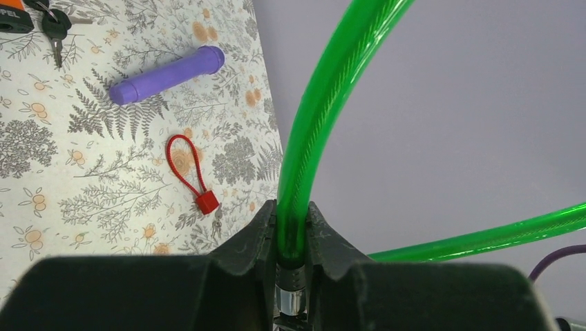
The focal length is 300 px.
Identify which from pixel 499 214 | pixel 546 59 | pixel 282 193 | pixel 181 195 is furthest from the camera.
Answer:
pixel 499 214

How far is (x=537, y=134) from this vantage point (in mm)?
614

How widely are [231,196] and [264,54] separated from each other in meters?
0.44

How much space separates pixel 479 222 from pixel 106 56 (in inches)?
31.12

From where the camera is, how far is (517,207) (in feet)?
2.14

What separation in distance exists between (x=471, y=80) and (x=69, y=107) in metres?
0.72

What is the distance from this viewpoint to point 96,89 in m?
0.37

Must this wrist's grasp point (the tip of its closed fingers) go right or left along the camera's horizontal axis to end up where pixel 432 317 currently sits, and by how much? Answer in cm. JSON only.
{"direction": "right", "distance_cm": 1.6}

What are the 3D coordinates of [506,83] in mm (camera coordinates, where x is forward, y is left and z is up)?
(618, -447, 180)

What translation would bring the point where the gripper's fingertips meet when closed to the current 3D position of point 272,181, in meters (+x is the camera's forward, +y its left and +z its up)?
(0.591, 0.052, -0.012)

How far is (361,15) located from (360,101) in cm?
68.8

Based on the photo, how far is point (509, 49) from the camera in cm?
60.6

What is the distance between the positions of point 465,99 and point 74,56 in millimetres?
708

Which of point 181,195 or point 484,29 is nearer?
point 181,195

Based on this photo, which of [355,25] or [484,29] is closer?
[355,25]

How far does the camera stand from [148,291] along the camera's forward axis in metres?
0.03

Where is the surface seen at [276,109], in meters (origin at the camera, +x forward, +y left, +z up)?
(0.828, 0.049, 0.163)

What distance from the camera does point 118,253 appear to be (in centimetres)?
36.4

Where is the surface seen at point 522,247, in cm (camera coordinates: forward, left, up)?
(66.2, -51.5, -17.8)

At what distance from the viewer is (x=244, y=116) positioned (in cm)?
66.2

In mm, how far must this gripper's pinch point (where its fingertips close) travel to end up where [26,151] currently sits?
304

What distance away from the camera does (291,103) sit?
2.663ft

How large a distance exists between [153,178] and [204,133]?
14.1 cm

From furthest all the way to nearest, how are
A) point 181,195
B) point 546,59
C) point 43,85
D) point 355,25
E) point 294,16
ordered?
1. point 294,16
2. point 546,59
3. point 181,195
4. point 43,85
5. point 355,25

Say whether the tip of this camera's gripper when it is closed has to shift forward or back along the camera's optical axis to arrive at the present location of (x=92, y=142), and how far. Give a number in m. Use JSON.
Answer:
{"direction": "forward", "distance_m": 0.204}

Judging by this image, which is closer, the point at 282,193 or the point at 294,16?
the point at 282,193

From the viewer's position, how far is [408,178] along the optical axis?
73.1 cm
